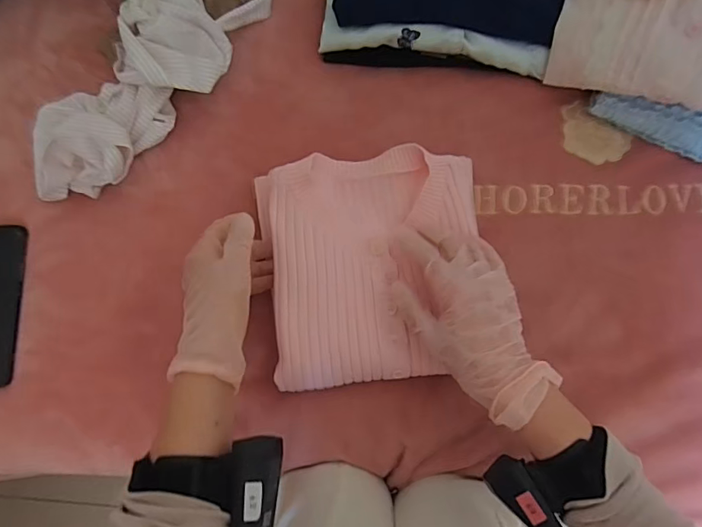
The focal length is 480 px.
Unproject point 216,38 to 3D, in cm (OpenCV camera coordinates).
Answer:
(-13.9, -23.2, 50.2)

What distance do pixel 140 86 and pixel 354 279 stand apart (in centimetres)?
29.9

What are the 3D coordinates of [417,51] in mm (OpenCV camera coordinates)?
(73, -231, 517)

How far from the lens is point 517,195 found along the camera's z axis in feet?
1.645

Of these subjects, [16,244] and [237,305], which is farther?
[16,244]

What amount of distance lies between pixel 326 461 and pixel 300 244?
0.203m

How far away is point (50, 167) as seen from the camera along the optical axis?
46.0cm

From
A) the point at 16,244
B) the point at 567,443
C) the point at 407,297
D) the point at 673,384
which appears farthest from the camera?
the point at 16,244

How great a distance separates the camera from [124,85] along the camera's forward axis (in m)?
0.498

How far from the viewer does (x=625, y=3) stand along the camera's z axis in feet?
1.464

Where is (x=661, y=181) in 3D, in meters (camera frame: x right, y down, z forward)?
(0.337, -0.088, 0.500)

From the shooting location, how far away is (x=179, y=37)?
485 millimetres

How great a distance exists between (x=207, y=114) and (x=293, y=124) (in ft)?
0.301

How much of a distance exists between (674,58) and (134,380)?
1.959ft

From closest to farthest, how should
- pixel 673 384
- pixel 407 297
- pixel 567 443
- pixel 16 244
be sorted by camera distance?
pixel 567 443 → pixel 407 297 → pixel 673 384 → pixel 16 244

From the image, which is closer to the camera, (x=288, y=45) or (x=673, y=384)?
(x=673, y=384)

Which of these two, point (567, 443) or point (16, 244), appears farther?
point (16, 244)

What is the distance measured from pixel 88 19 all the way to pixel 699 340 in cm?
74.8

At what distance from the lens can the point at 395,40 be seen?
50.1 cm

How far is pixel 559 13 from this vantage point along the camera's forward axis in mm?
481

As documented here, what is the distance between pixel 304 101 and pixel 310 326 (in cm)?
26.0

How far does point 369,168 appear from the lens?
1.555 feet

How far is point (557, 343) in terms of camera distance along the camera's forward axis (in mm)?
463
